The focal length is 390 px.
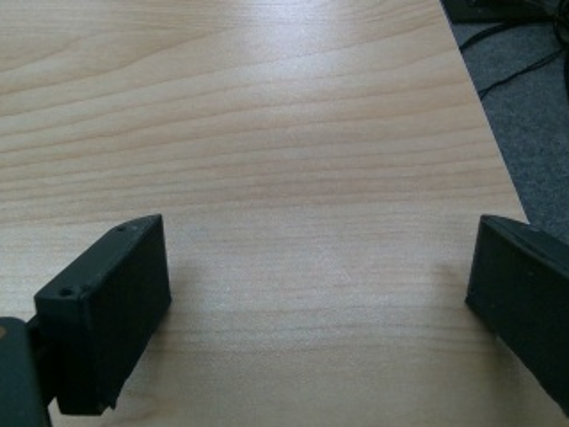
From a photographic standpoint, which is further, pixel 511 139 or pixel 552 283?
pixel 511 139

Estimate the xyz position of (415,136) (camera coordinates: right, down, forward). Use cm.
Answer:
(4.4, -2.6, 12.9)

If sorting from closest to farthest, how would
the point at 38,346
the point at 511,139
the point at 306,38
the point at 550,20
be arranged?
the point at 38,346
the point at 306,38
the point at 511,139
the point at 550,20

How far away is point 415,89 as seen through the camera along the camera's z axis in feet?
0.458

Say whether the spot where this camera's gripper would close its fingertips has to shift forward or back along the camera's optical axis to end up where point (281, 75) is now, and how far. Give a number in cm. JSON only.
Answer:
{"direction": "forward", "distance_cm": 3.1}

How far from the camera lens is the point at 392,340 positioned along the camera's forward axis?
98 millimetres

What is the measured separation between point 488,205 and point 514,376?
48mm

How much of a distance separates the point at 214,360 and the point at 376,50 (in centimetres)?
12.5

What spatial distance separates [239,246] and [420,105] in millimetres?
81

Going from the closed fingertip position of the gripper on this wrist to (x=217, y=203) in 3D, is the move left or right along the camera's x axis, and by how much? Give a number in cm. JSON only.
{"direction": "left", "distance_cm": 3.0}

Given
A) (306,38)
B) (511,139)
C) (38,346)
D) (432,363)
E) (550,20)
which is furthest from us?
(550,20)

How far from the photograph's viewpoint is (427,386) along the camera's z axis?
9.3cm

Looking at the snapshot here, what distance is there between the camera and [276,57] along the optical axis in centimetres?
14.8

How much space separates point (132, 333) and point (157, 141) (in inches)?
2.92

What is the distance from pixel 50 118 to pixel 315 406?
0.126 metres

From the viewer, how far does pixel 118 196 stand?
11.9cm

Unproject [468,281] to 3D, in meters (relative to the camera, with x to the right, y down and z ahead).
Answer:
(0.050, 0.018, 0.103)

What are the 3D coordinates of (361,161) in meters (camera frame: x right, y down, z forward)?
(0.025, -0.017, 0.125)

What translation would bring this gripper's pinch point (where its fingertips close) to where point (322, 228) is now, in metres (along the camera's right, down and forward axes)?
(0.002, -0.002, 0.001)

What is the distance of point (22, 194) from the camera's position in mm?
119

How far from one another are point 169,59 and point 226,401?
0.398ft

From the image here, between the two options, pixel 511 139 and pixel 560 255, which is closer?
pixel 560 255

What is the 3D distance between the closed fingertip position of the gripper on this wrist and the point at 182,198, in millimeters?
43

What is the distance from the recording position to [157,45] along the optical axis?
0.152 meters

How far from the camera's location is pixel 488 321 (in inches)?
3.51

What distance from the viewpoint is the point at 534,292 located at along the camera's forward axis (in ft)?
0.228
